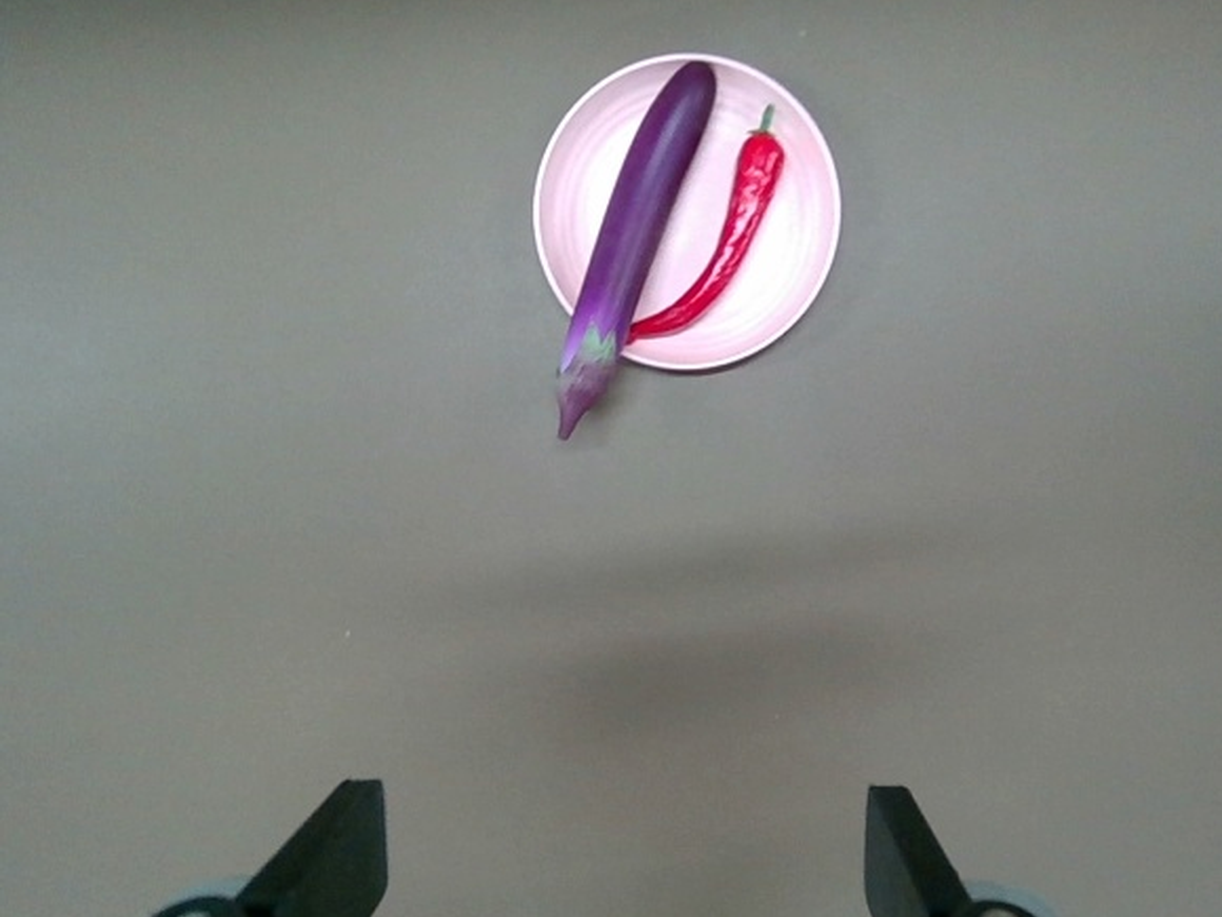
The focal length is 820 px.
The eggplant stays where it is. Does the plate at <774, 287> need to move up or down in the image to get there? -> Up.
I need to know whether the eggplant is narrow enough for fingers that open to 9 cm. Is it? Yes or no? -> Yes.
